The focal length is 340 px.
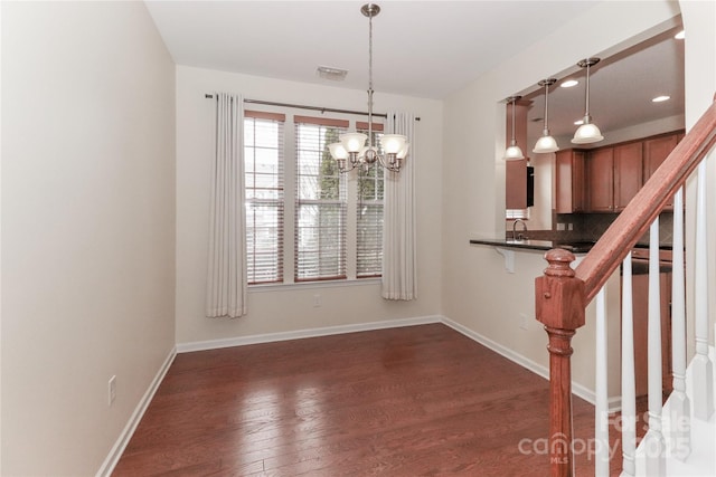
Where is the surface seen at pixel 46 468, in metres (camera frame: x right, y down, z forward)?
(-1.17, 0.87, 1.29)

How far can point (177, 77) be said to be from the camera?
11.0 ft

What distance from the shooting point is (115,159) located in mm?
1919

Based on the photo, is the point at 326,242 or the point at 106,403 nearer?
the point at 106,403

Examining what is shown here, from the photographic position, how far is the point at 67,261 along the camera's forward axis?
144 centimetres

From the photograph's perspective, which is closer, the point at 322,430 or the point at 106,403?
the point at 106,403

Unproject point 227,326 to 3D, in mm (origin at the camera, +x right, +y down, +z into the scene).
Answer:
(-1359, 922, 3568)

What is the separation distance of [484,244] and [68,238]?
3.10m

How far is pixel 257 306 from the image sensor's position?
367 cm

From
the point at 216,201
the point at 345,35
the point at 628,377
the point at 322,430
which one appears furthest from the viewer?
the point at 216,201

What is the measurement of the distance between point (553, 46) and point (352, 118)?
2014mm

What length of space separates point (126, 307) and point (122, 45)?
5.14ft

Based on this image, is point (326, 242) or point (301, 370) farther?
point (326, 242)

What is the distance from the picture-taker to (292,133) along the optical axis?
3715mm

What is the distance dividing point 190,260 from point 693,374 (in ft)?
11.9

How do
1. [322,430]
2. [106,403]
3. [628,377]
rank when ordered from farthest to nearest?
[322,430] > [106,403] > [628,377]

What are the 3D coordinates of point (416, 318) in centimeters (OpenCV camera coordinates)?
(74, 101, 429)

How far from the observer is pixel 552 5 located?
2.43 meters

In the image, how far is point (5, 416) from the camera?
1.08 m

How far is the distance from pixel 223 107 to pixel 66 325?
8.38ft

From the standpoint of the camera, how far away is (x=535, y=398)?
8.28 ft

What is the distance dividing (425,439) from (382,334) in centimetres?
190

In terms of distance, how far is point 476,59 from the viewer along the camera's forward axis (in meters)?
3.25
